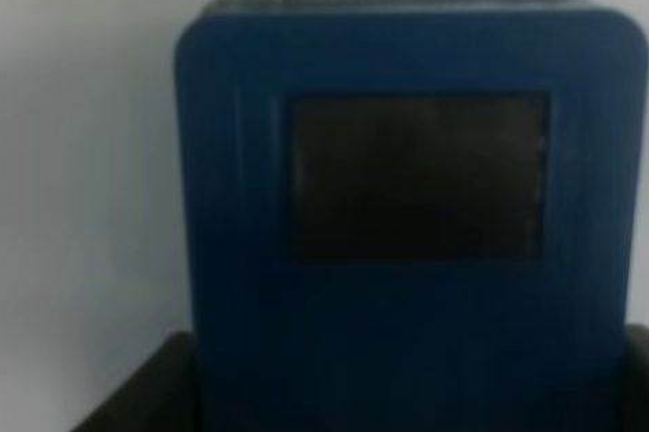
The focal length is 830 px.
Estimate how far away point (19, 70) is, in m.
0.13
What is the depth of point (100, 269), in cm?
13.0
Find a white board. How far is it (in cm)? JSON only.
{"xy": [47, 146], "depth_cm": 12.8}
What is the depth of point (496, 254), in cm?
9.4
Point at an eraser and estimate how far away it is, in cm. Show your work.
Location: (409, 174)
Edges: (190, 256), (630, 256)
Size in pixels = 630 - 190 = 440 px
Real size ≈ 5.0 cm
Distance from the camera = focal length · real size / size in pixels = 830 · 5.0 / 440 = 9.4 cm
